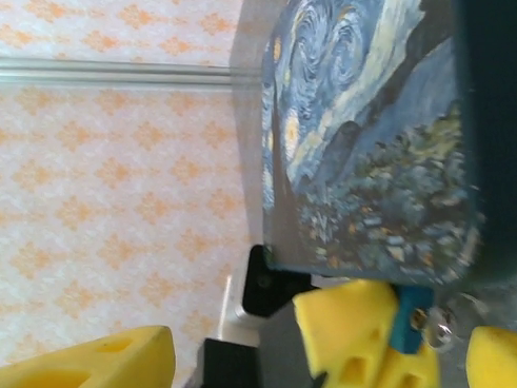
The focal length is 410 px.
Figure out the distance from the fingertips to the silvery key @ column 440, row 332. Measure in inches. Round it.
2
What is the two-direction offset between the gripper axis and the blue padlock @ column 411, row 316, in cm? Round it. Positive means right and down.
(3, 3)
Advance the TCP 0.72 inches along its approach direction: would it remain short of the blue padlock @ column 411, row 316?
yes
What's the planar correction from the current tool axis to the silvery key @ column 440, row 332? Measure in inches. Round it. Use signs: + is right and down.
(2, 1)
